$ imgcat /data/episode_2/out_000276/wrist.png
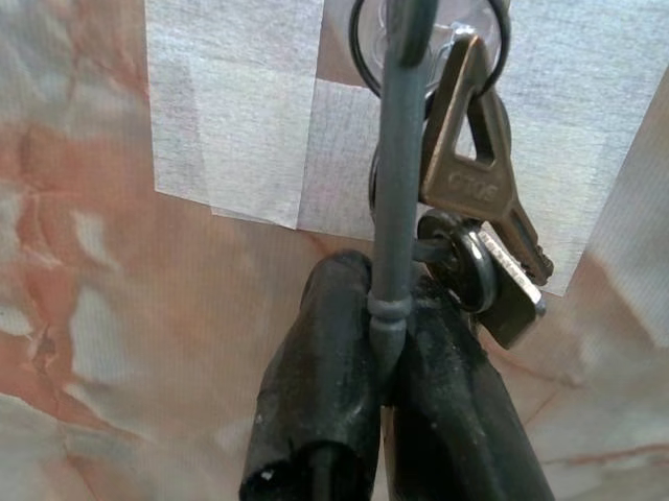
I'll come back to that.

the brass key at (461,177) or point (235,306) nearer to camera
the brass key at (461,177)
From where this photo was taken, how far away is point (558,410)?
approximately 0.160 metres
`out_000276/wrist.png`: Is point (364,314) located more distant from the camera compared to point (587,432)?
no
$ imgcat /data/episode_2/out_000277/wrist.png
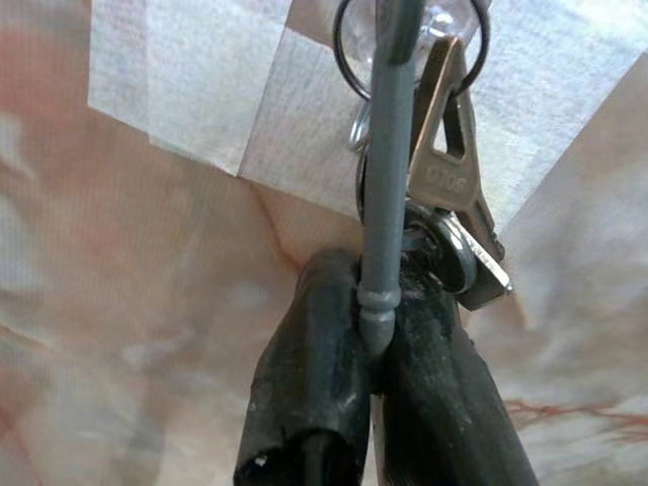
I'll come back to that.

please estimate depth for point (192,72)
approximately 0.084 metres
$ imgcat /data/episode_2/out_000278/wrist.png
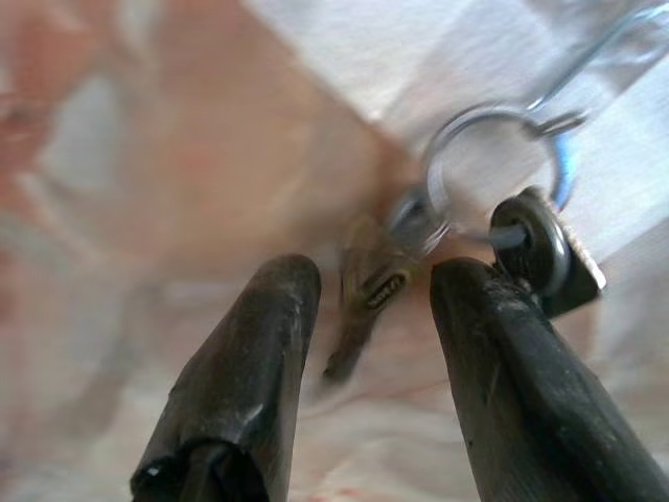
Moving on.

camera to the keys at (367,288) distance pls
approximately 0.116 metres
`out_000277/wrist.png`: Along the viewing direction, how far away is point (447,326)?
approximately 0.066 metres
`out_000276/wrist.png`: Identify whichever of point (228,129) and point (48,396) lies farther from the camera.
point (48,396)
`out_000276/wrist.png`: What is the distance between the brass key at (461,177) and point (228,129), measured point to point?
approximately 0.081 metres
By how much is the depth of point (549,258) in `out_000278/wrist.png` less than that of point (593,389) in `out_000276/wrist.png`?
0.077 metres
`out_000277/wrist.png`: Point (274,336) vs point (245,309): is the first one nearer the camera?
yes
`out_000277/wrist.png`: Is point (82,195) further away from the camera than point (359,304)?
yes
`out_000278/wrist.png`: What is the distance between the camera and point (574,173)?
approximately 0.091 metres
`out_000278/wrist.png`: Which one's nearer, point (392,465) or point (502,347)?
point (502,347)
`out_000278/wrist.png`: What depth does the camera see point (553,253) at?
approximately 0.077 metres
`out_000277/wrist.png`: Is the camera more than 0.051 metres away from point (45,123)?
yes
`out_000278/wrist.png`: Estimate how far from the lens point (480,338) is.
approximately 0.071 metres
